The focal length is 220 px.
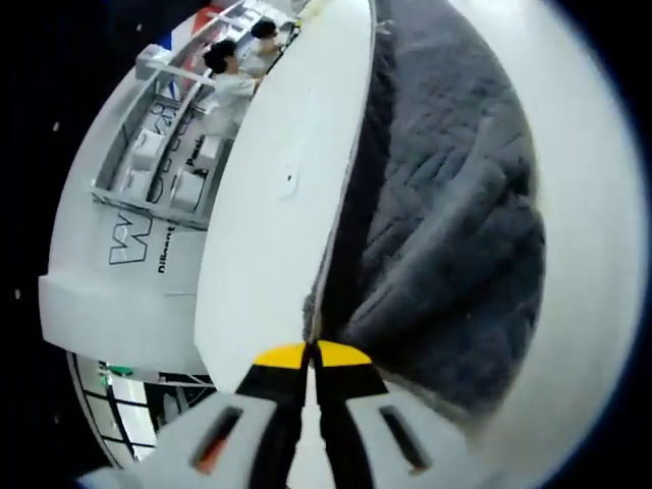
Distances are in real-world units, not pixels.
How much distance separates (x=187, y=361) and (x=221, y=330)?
205.1 cm

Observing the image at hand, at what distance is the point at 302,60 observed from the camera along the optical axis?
0.513m

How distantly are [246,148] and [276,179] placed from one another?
371 mm

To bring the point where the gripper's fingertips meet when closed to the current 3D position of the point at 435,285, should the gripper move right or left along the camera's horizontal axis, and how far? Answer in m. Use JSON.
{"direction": "right", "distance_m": 0.069}

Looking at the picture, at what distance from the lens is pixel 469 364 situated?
3.73 inches

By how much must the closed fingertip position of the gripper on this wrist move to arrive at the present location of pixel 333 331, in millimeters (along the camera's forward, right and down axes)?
(25, 12, 13)

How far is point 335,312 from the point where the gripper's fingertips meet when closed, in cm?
3.2

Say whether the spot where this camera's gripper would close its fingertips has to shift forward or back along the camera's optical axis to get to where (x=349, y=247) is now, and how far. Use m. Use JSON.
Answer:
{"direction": "forward", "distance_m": 0.040}

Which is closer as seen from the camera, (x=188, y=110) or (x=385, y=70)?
(x=385, y=70)

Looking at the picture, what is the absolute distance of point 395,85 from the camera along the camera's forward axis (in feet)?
0.590

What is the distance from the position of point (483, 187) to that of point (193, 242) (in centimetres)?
222.8

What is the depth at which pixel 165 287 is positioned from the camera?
1.656 metres

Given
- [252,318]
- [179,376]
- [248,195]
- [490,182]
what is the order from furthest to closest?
[179,376]
[248,195]
[252,318]
[490,182]

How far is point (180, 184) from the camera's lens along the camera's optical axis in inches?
65.89

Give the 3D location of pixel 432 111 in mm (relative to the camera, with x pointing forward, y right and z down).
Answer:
(140, 96, -115)

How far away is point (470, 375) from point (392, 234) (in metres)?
0.117

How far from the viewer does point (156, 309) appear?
1.642 meters

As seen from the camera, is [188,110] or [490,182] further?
[188,110]

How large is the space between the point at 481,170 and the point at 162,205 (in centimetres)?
238.5

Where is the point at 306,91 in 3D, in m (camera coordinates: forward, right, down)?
(0.386, -0.034, -0.341)

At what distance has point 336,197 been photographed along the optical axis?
0.230 metres

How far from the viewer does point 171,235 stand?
1745mm

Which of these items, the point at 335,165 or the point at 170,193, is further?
the point at 170,193

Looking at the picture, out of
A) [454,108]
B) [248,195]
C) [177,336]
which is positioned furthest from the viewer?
[177,336]

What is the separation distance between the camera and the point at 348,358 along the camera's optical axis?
9.2 centimetres

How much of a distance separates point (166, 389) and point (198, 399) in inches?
15.77

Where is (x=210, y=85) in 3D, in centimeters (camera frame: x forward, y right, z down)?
(175.9, -131.4, -189.9)
